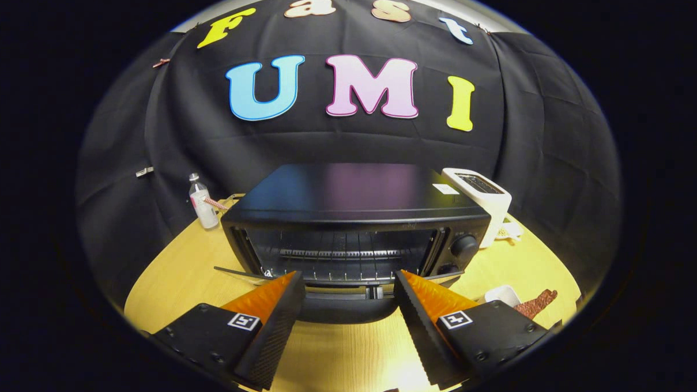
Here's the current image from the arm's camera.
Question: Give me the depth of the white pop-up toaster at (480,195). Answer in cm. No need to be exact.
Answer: 31

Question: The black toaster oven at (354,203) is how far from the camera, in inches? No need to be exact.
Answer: 8

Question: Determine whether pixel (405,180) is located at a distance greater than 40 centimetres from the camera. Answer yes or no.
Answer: No

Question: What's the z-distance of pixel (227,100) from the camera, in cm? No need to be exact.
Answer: 52

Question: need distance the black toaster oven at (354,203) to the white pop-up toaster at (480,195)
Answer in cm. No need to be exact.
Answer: 27

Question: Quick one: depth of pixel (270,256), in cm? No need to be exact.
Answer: 28

